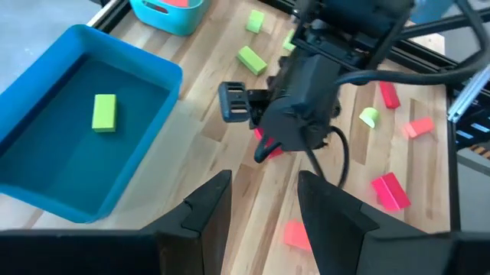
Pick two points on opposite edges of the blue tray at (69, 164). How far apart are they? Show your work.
Physical size ≈ 26.2 cm
Edges: (40, 207), (114, 38)
Size in the image = √((114 - 40)² + (207 - 38)²) = 184 px
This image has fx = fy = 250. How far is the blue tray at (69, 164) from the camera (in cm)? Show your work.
Distance from the camera = focal length × physical size / size in the image = 250 × 26.2 / 184 = 35.6 cm
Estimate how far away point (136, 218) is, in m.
0.352
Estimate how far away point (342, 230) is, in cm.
6.8
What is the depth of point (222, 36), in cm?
52.0
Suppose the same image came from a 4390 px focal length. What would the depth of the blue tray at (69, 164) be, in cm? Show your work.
Distance from the camera = focal length × physical size / size in the image = 4390 × 26.2 / 184 = 625.1 cm
